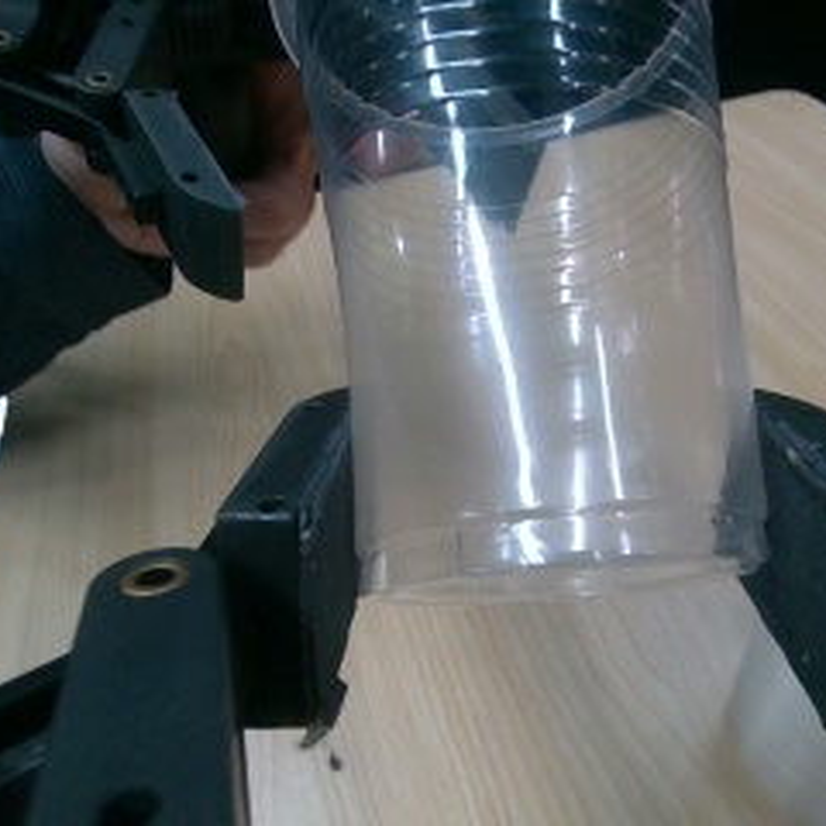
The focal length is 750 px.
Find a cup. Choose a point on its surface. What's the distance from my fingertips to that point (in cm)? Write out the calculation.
Where the fingertips would meet: at (536, 455), depth ≈ 11.2 cm
Cup: at (517, 115), depth ≈ 7.8 cm
Forward = object depth - fingertip depth = 7.8 - 11.2 = -3.4 cm
Right of the fingertips ≈ -0.5 cm
Down from the fingertips ≈ -3.8 cm
Distance = √(forward² + right² + down²) = √((-3.4)² + (-0.5)² + (-3.8)²) = 5.1 cm
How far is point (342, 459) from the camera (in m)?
0.085
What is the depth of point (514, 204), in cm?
7.8
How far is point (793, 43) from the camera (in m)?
1.309
